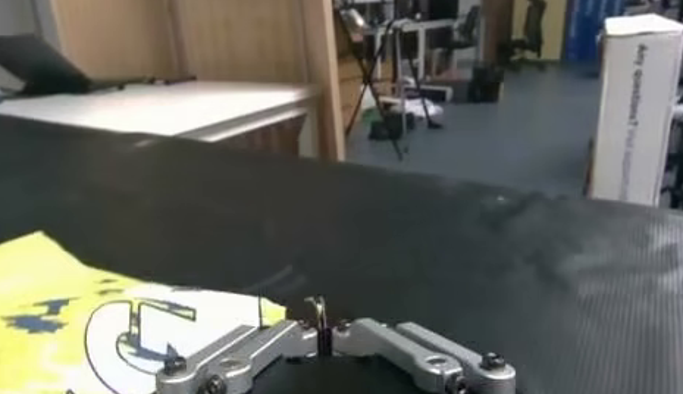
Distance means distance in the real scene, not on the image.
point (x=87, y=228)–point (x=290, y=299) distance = 24cm
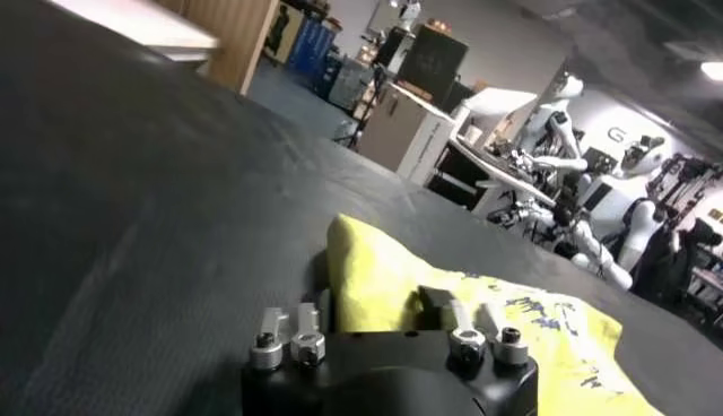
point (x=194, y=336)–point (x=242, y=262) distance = 7cm
